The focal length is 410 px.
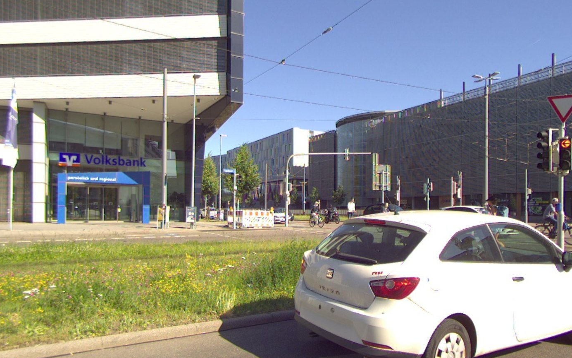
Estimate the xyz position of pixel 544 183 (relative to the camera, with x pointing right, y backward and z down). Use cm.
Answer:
(4092, -6543, 82)

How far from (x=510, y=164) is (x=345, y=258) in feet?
254

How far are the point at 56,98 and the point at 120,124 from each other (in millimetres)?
5649

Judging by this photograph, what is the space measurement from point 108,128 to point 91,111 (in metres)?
1.69

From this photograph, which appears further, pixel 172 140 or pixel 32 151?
pixel 172 140

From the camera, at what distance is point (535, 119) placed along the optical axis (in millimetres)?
67263

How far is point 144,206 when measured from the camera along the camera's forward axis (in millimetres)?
31398

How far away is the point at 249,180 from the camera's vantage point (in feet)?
123

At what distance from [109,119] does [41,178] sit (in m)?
7.04

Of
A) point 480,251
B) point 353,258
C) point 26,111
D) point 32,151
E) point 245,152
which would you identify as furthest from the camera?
point 245,152

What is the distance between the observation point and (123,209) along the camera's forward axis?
37.0 metres

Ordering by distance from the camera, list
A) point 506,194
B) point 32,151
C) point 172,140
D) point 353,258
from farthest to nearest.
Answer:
point 506,194 > point 172,140 > point 32,151 > point 353,258

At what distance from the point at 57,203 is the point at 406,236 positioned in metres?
30.4

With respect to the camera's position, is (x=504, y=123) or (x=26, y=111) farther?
(x=504, y=123)

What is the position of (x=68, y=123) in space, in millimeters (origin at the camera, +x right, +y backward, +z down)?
(-16892, -31628, -4081)

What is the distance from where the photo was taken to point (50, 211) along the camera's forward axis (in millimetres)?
30350

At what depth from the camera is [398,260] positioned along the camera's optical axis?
3256mm

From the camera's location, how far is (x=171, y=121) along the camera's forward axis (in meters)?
35.6

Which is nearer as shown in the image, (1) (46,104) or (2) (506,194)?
(1) (46,104)

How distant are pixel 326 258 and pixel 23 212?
109ft

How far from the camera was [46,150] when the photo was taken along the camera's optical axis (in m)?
30.5

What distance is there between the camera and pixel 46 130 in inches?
1209

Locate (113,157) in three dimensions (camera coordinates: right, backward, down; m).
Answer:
(-13.89, -32.75, -1.60)
